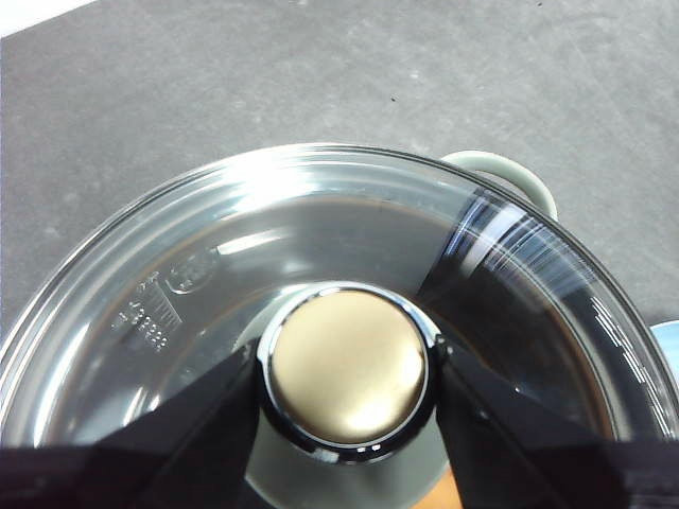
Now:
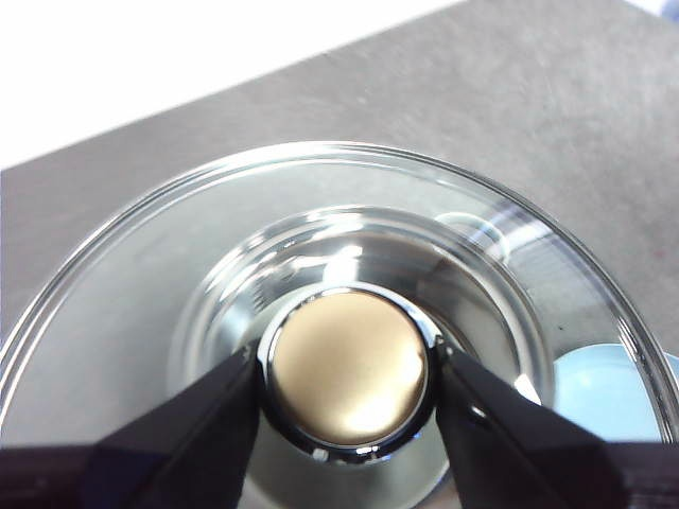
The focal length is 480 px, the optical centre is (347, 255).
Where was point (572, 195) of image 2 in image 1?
[588, 115]
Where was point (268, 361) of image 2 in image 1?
moved
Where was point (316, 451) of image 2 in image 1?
moved
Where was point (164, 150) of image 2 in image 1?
[24, 85]
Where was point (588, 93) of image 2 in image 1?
out of view
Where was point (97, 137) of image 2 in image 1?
out of view
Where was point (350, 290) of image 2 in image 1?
moved
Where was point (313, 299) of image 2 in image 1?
moved
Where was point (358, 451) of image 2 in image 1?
moved
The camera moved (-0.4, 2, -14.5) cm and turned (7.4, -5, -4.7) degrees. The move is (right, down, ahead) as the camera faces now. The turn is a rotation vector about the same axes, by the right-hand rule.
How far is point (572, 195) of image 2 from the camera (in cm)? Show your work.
In image 1: (588, 115)
Lens distortion: small
Without the rotation = (588, 115) rotated by (-7.4, 5, 4.7) degrees = (644, 197)
Disparity in x = 644 - 572 = 72 px
Pixels from centre = 644 - 347 = 297 px
Depth = (focal length * move right - pixels from centre * move ahead) / disparity = (480 * (-0.4) - 297 * (-14.5)) / 72 = (-192 - (-4306.5)) / 72 = 4114.5 / 72 = 57.1 cm
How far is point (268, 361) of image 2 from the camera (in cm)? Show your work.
In image 1: it moved, so can't triangulate
Depth ≈ 11.0 cm
